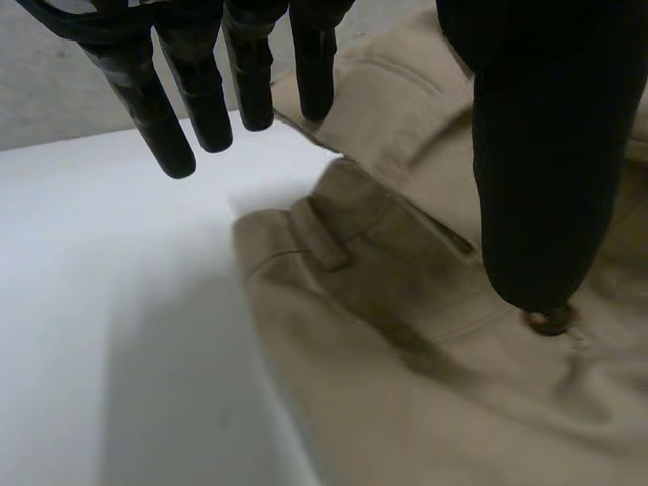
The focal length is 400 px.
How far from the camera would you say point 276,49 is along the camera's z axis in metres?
0.586

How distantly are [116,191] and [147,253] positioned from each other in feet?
0.354

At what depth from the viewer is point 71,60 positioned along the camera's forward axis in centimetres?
48.7

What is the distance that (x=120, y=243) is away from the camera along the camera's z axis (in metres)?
0.348

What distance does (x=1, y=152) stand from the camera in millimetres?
477

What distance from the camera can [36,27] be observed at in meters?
0.459

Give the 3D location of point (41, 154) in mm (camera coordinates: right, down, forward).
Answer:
(-341, -110, 472)

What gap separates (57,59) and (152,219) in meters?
0.279

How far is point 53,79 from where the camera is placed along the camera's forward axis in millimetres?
487

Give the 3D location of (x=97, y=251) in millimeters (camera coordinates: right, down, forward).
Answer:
(-195, 5, 339)

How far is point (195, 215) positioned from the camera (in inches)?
15.25

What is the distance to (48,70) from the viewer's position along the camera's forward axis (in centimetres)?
48.1

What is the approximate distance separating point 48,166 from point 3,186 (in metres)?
0.050

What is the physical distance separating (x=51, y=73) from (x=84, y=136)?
8.0 cm
